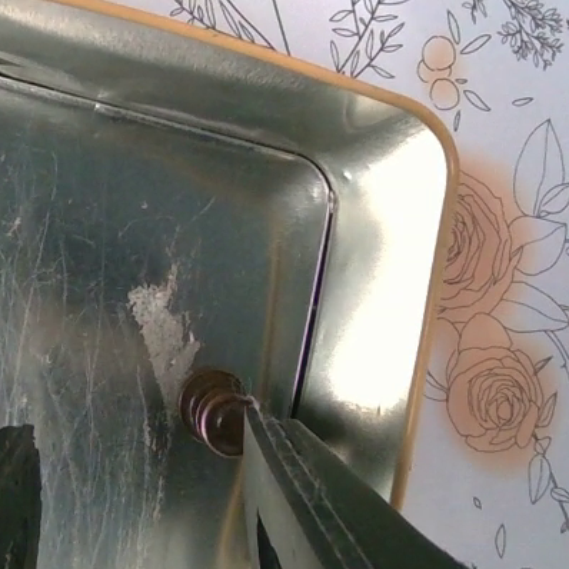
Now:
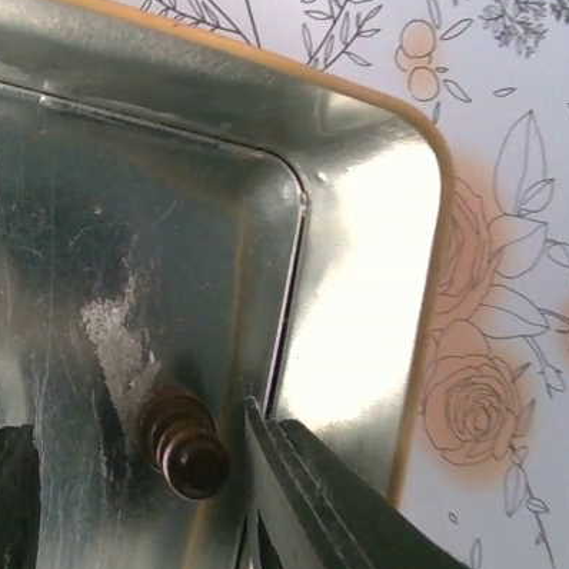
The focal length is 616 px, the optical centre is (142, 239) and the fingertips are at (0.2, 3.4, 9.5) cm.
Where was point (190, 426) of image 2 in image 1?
[224, 391]
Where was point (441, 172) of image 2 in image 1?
[444, 161]
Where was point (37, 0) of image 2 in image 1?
[100, 16]
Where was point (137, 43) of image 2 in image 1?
[182, 53]
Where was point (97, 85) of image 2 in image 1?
[146, 92]
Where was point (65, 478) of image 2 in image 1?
[111, 445]
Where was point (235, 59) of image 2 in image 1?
[266, 65]
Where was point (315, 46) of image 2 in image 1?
[342, 60]
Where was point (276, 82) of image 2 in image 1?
[302, 85]
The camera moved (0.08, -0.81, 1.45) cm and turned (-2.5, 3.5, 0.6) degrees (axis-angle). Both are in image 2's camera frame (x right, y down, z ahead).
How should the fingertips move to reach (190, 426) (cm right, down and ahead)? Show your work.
Match in image 1: (224, 391)
Lens distortion: small
Without the rotation = (224, 391) rotated by (2.5, -3.5, -0.6) degrees = (187, 361)
Parallax in y = 361 − 426 = -65 px
Pixels from centre = 361 − 239 = 122 px
Depth = (focal length × move down − pixels from centre × move ahead) ÷ parallax = (616 × (-0.81) − 122 × 1.45) ÷ (-65) = (-498.96 − 176.9) ÷ (-65) = -675.86 ÷ (-65) = 10.4 cm
Right of the camera = (x − centre x) × depth ÷ focal length = (190 − 142) × 10.4 ÷ 616 = 0.8 cm
Down from the camera = (y − centre y) × depth ÷ focal length = (426 − 239) × 10.4 ÷ 616 = 3.2 cm
From the fingertips = (right, down, depth) − fingertips = (0.8, 3.2, 10.4) − (0.2, 3.4, 9.5) = (0.6, -0.2, 0.9) cm
Between the fingers? maybe
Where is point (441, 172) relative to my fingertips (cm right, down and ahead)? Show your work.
Match in image 1: (444, 161)
Lens distortion: small
Without the rotation = (444, 161) rotated by (2.5, -3.5, -0.6) degrees = (399, 133)
Parallax in x = 399 − 441 = -42 px
Pixels from centre = 399 − 142 = 257 px
Depth = (focal length × move right − pixels from centre × move ahead) ÷ parallax = (616 × 0.08 − 257 × 1.45) ÷ (-42) = (49.28 − 372.65) ÷ (-42) = -323.37 ÷ (-42) = 7.7 cm
Right of the camera = (x − centre x) × depth ÷ focal length = (441 − 142) × 7.7 ÷ 616 = 3.7 cm
Down from the camera = (y − centre y) × depth ÷ focal length = (172 − 239) × 7.7 ÷ 616 = -0.8 cm
From the fingertips = (right, down, depth) − fingertips = (3.7, -0.8, 7.7) − (0.2, 3.4, 9.5) = (3.5, -4.2, -1.8) cm
Between the fingers? no
